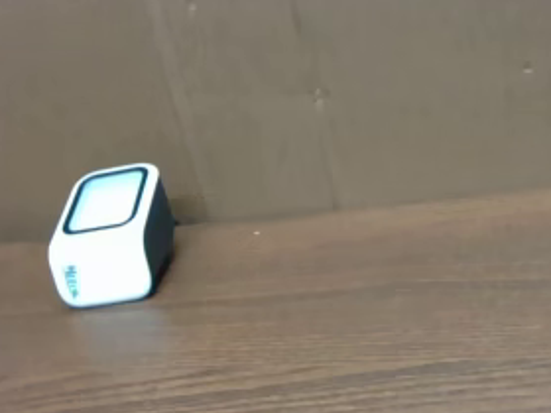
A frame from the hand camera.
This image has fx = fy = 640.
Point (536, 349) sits 14.8 inches from the camera.
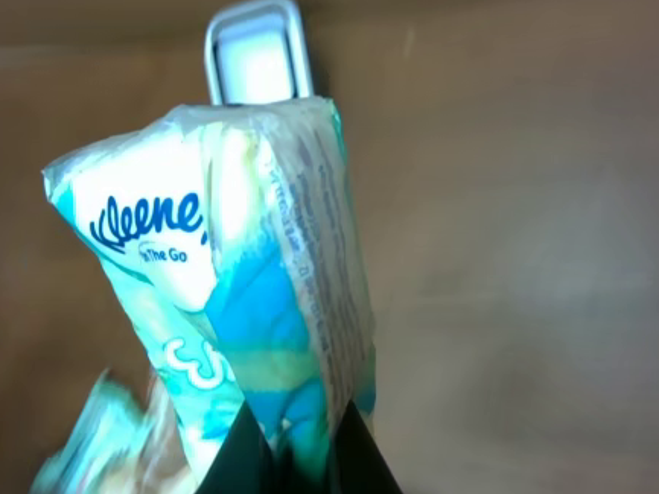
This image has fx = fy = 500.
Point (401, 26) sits 17.5 inches from the camera.
